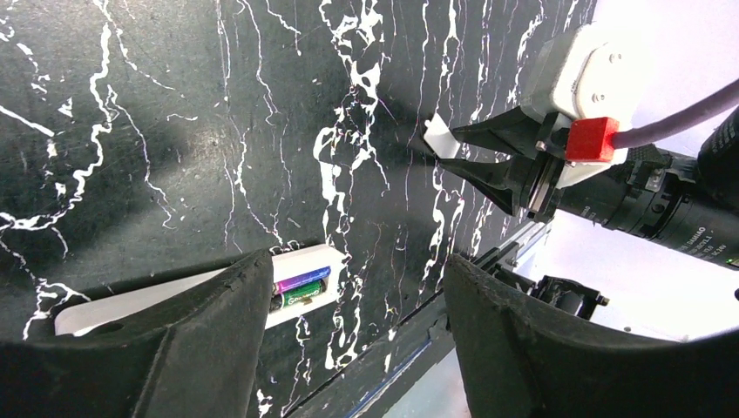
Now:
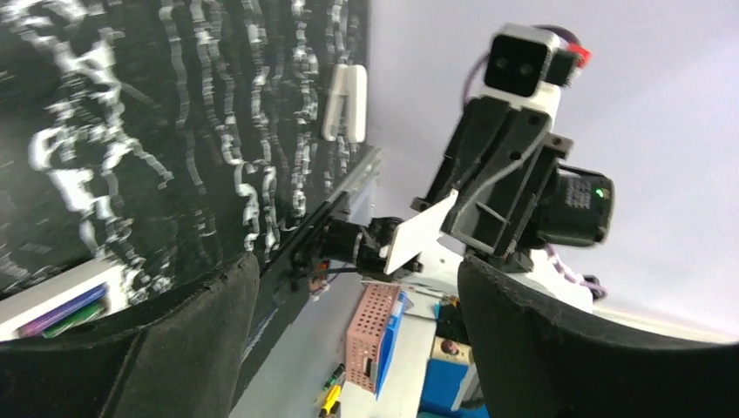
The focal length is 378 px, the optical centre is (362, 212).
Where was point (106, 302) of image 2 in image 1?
[325, 283]
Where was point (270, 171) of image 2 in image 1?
[460, 203]
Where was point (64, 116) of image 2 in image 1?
[338, 119]
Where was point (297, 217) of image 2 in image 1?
[470, 255]
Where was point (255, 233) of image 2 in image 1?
[433, 260]
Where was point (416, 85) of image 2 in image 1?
hidden
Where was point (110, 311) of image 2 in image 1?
[324, 293]
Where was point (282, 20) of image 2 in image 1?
[505, 62]
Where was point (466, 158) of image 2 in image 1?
moved
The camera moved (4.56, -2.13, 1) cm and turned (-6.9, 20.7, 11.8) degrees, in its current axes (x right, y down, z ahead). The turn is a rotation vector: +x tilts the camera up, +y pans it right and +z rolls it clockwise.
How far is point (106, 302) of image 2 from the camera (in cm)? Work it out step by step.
In image 1: (325, 283)
Lens distortion: small
Corrected for the turn = (325, 283) rotated by (6.9, -20.7, -11.8) degrees = (191, 263)
Shift in x = 191 - 106 = 85 px
Pixels from centre = 191 - 362 = -171 px
Depth = (focal length · move right - pixels from centre · move ahead) / shift = (378 · 4.56 - (-171) · 1) / 85 = (1723.68 - (-171)) / 85 = 1894.68 / 85 = 22.3 cm
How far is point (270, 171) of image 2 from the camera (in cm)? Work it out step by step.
In image 1: (460, 203)
Lens distortion: small
Corrected for the turn = (460, 203) rotated by (6.9, -20.7, -11.8) degrees = (314, 152)
Shift in x = 314 - 270 = 44 px
Pixels from centre = 314 - 362 = -48 px
Depth = (focal length · move right - pixels from centre · move ahead) / shift = (378 · 4.56 - (-48) · 1) / 44 = (1723.68 - (-48)) / 44 = 1771.68 / 44 = 40.3 cm
